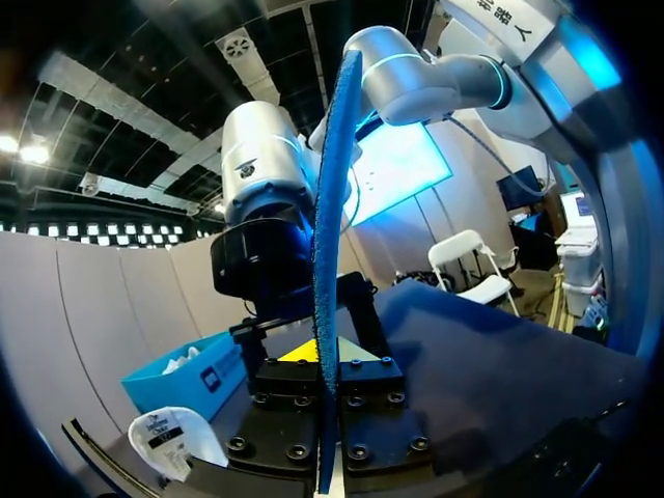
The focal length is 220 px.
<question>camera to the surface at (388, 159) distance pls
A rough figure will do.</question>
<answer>The camera is 1.6 m from the surface at (388, 159).</answer>
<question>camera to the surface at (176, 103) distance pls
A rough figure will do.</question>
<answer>The camera is 2.8 m from the surface at (176, 103).</answer>
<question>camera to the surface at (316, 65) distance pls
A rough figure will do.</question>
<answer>The camera is 3.6 m from the surface at (316, 65).</answer>
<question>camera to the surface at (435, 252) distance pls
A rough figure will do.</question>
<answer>The camera is 1.4 m from the surface at (435, 252).</answer>
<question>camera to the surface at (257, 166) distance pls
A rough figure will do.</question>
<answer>The camera is 0.2 m from the surface at (257, 166).</answer>
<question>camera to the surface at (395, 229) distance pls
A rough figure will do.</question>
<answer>The camera is 2.1 m from the surface at (395, 229).</answer>
